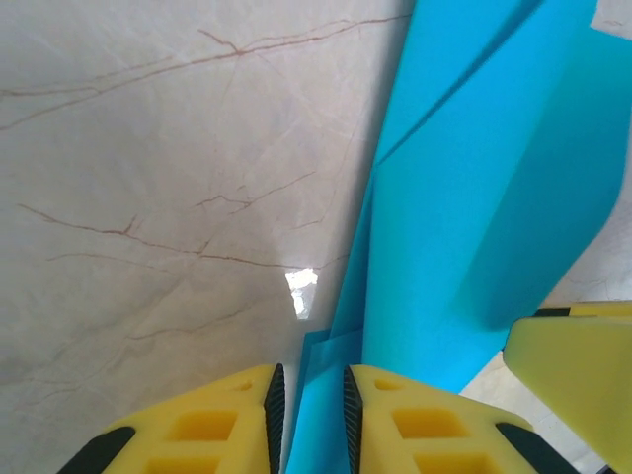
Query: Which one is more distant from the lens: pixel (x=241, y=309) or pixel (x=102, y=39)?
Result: pixel (x=241, y=309)
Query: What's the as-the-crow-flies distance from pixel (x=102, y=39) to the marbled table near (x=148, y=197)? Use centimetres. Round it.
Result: 3 cm
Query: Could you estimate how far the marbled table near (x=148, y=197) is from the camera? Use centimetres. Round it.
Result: 7 cm
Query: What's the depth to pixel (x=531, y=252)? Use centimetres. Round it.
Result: 14 cm
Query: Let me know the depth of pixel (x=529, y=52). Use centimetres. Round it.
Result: 11 cm
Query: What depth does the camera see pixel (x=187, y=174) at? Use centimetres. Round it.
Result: 7 cm
